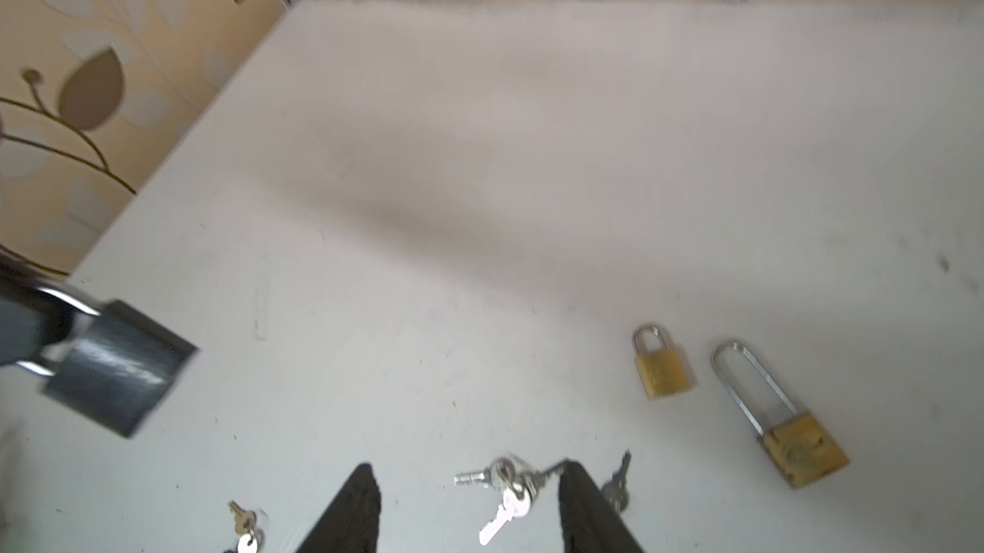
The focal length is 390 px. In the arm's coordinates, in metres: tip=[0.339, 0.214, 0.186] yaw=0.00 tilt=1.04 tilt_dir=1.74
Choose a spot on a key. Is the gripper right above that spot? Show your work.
Key: pixel (516, 500)
Going straight down, the gripper lands at: (546, 504)
Error right in the image ≈ -0.019 m
Error up in the image ≈ 0.002 m
Image right, in the arm's axes = (cos(yaw), sin(yaw)) = (cos(0.00), sin(0.00)) = (1.000, 0.000)
Image up, in the arm's axes = (-sin(yaw), cos(yaw)) = (0.000, 1.000)
Move = error right × image right + error up × image up = -0.019 × (1.000, 0.000) + 0.002 × (0.000, 1.000) = (-0.019, 0.002) m
Goal = tip + move = (0.339, 0.214) + (-0.019, 0.002) = (0.320, 0.216) m
Distance to move = √((-0.019)² + 0.002²) = 0.019 m
Lined up (within 0.02 m)? 0.019 < 0.02, so yes
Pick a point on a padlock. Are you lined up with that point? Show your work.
Padlock: pixel (804, 451)
Going straight down, the gripper lands at: (546, 504)
Error right in the image ≈ 0.135 m
Error up in the image ≈ 0.019 m
Image right, in the arm's axes = (cos(yaw), sin(yaw)) = (cos(0.00), sin(0.00)) = (1.000, 0.000)
Image up, in the arm's axes = (-sin(yaw), cos(yaw)) = (0.000, 1.000)
Move = error right × image right + error up × image up = 0.135 × (1.000, 0.000) + 0.019 × (0.000, 1.000) = (0.135, 0.019) m
Goal = tip + move = (0.339, 0.214) + (0.135, 0.019) = (0.474, 0.233) m
Distance to move = √(0.135² + 0.019²) = 0.136 m
Lined up (within 0.02 m)? 0.136 ≥ 0.02, so no
